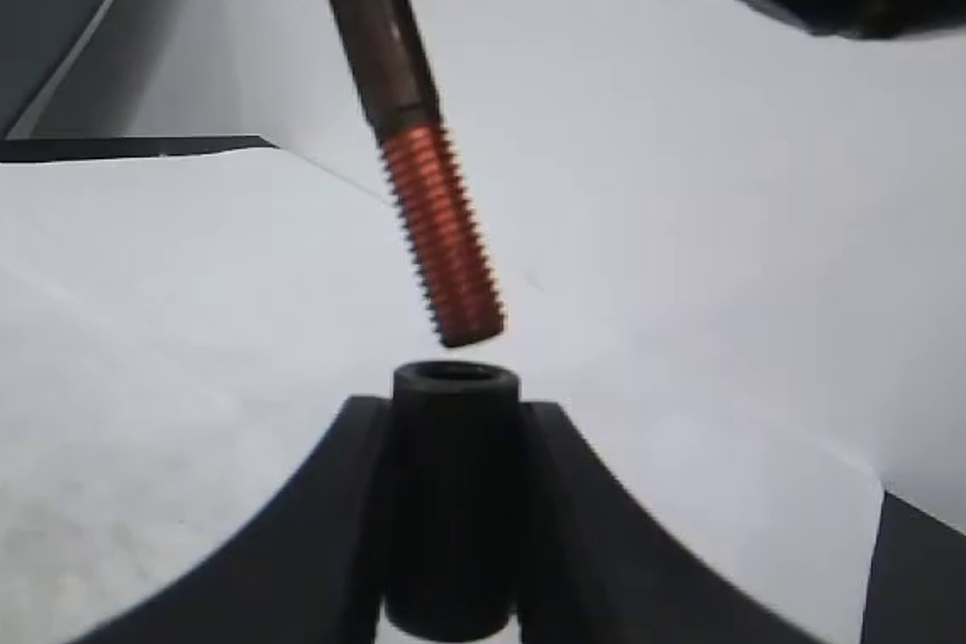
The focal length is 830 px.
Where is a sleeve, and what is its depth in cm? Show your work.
Location: (453, 504)
Opposite edges: (455, 361), (455, 643)
Size in the image = 643 - 361 = 282 px
Real size ≈ 3.7 cm
Depth = focal length · real size / size in the image = 830 · 3.7 / 282 = 10.9 cm
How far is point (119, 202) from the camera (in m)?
0.58
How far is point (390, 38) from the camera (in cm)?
10.6
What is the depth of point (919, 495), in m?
0.60
